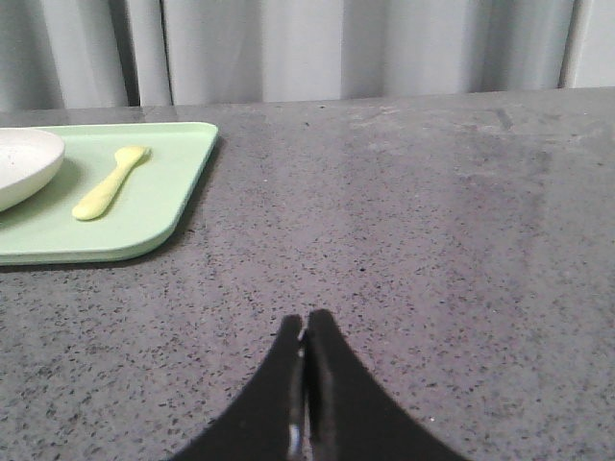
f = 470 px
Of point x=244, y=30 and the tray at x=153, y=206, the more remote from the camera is point x=244, y=30.
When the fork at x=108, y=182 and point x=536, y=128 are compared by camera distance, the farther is point x=536, y=128.
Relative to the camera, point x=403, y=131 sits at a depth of 509mm.
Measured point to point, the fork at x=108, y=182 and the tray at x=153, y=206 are 62mm apart.
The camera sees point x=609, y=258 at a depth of 281mm.
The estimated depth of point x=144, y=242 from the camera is 289mm.
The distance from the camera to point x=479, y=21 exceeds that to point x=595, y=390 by 408mm.
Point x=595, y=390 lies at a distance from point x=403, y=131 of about 354mm.
